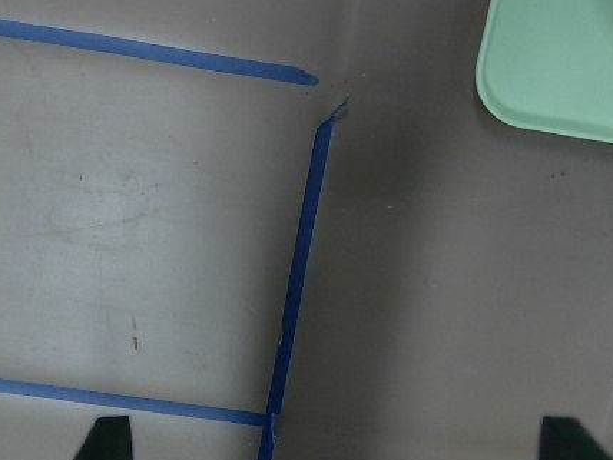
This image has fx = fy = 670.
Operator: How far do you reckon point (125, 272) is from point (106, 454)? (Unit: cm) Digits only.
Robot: 33.6
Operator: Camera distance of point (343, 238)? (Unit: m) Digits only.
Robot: 0.447
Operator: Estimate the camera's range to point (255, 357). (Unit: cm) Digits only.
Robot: 46.3
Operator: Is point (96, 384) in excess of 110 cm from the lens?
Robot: No.
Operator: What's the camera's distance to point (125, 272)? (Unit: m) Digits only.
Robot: 0.442
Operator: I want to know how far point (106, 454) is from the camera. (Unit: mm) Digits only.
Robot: 118
